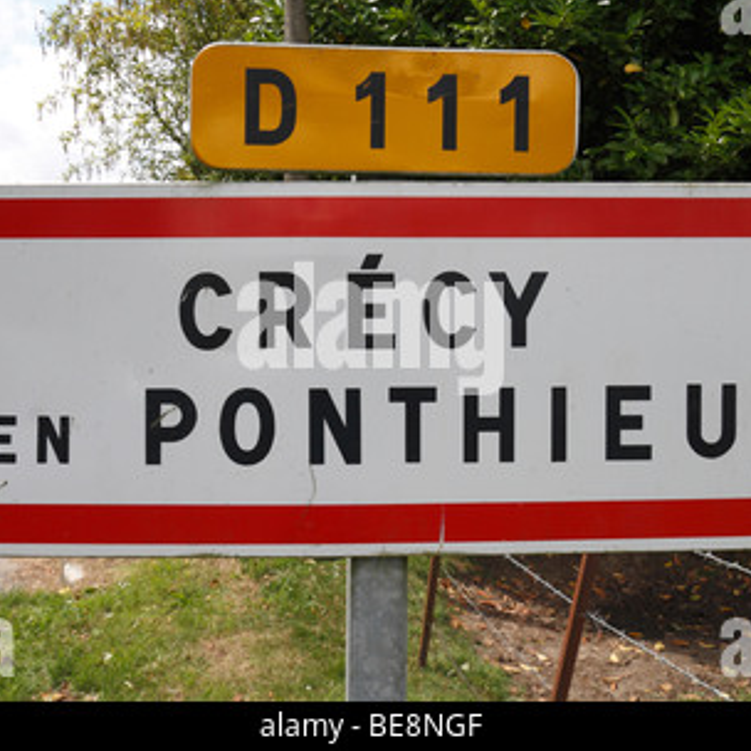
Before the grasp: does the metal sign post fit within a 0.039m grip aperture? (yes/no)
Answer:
no
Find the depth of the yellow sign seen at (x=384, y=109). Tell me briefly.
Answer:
Maybe 1.30m.
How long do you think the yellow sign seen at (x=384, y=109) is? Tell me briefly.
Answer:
0.55m or so.
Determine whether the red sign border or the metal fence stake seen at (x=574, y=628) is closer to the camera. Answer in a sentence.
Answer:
It looks like the red sign border is nearer.
